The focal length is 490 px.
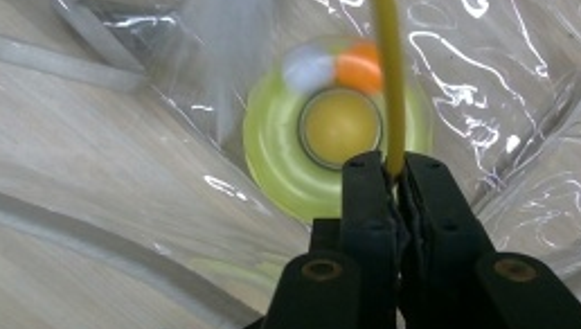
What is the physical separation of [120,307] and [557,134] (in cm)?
26.4

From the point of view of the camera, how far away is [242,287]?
0.277 meters

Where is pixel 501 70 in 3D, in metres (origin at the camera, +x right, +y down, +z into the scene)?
(0.121, -0.054, 0.268)

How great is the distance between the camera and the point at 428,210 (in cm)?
8.3

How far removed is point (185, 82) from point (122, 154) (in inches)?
1.98

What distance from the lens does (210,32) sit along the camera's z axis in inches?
10.32

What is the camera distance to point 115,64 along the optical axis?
0.260 metres

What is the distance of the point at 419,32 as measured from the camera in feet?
0.873

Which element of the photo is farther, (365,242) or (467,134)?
(467,134)

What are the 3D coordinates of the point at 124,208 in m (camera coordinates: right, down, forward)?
(-0.086, 0.023, 0.271)

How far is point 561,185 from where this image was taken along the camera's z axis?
0.278 metres

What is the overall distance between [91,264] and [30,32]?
0.122 metres

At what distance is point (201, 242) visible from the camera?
274mm

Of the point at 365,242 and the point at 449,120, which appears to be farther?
the point at 449,120

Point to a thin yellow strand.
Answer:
(381,28)

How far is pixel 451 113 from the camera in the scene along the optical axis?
26.9 cm

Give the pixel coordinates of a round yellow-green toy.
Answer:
[336,134]

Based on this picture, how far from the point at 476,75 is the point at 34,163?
241 millimetres
